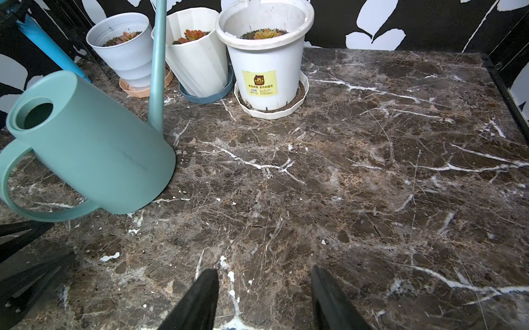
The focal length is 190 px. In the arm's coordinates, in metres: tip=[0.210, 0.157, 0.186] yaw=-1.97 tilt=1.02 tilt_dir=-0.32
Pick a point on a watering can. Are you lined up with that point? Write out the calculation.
Watering can: at (109, 154)
Spot straight below the gripper: (278, 285)
Error right in the picture: about -0.213 m
Error up in the picture: about 0.134 m
Picture right, in the arm's axes = (cos(yaw), sin(yaw)) = (cos(-1.97), sin(-1.97)) = (-0.389, -0.921)
Picture up, in the arm's axes = (-sin(yaw), cos(yaw)) = (0.921, -0.389)
Move = error right * picture right + error up * picture up = -0.213 * (-0.389, -0.921) + 0.134 * (0.921, -0.389) = (0.206, 0.144) m
New position = tip + move = (0.210, 0.157) + (0.206, 0.144) = (0.416, 0.301) m
Length of the move = sqrt(0.206^2 + 0.144^2) = 0.251 m
Lined up (within 0.02 m)? 0.251 >= 0.02, so no
